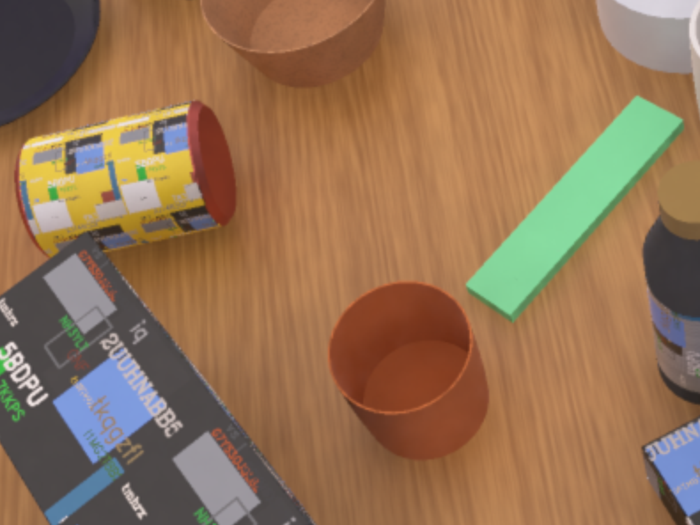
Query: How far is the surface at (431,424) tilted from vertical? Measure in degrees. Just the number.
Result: 2
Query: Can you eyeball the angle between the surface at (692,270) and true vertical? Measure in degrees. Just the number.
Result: 20
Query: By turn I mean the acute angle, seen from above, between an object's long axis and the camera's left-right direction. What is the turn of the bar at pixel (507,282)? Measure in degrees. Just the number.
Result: 46
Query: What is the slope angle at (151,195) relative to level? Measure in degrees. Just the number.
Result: 55
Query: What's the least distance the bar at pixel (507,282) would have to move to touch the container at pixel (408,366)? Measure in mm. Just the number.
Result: 27
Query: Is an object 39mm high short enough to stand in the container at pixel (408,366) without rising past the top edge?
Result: yes
